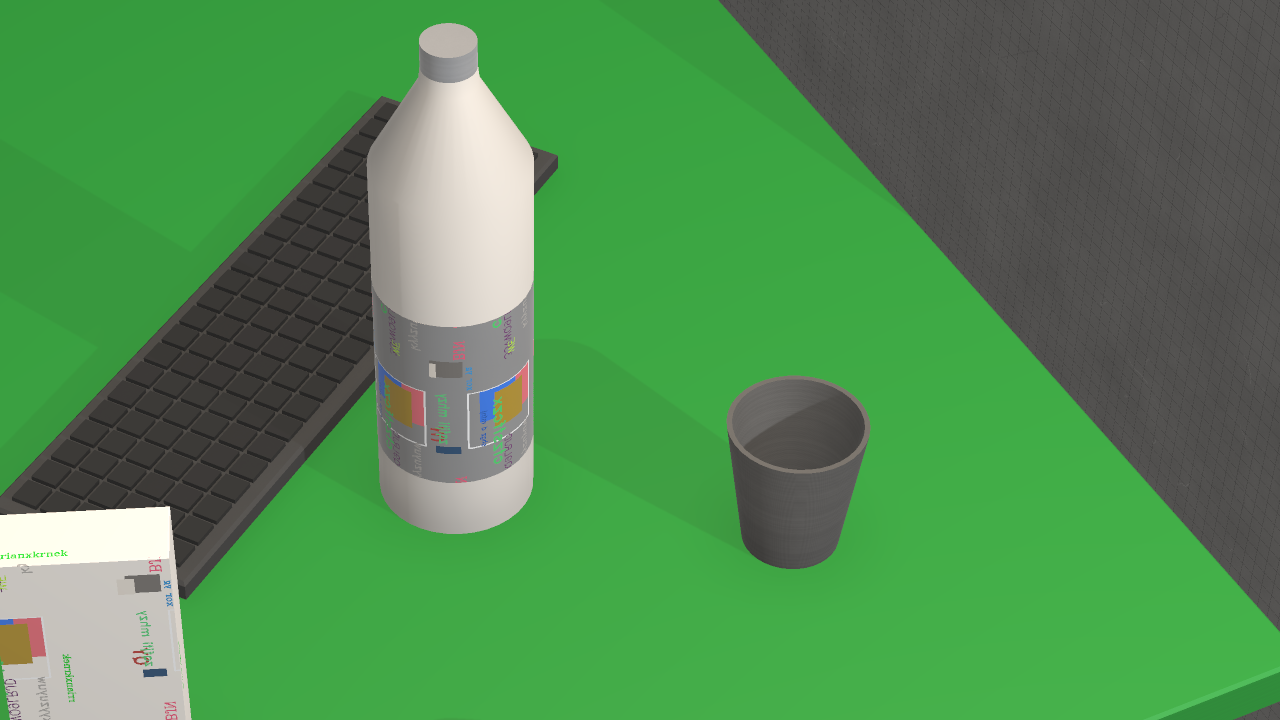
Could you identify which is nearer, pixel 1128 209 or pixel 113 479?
pixel 113 479

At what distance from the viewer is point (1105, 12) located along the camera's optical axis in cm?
198.7

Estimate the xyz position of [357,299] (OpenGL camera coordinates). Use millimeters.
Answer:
(-170, 36, -1967)

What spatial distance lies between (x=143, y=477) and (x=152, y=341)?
4.58 inches

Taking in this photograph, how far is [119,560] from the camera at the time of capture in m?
1.59

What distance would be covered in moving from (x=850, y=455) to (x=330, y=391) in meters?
0.32

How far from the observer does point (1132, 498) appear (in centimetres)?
187.9

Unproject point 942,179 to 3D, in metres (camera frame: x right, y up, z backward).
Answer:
(0.208, 0.124, -2.247)

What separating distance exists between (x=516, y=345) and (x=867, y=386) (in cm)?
26.6

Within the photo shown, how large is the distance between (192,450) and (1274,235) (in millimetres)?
634

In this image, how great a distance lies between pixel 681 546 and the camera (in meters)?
1.84

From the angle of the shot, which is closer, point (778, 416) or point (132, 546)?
point (132, 546)

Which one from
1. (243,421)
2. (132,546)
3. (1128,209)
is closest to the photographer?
(132,546)

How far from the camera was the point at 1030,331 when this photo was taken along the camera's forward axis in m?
2.20

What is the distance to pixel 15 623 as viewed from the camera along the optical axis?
161.2 centimetres

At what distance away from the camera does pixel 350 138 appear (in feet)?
6.85

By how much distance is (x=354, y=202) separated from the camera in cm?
203.6

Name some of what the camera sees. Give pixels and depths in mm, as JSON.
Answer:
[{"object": "bottle", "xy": [452, 296], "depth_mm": 1727}, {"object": "cup", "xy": [795, 439], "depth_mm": 1844}]
